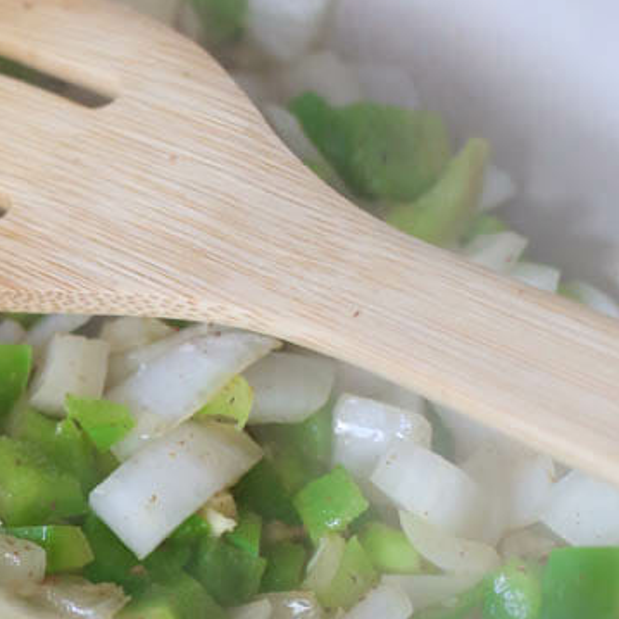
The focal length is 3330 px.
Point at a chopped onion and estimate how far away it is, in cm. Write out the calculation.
Location: (169, 483)
Edge pixels: (106, 521), (242, 437)
Size in the image = √((242 − 106)² + (521 − 437)²) = 160 px
True size ≈ 2.3 cm
Distance = focal length × true size / size in the image = 3330 × 2.3 / 160 = 47.9 cm
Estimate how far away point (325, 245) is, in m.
0.476
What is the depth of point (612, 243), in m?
0.517
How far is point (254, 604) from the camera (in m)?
0.478
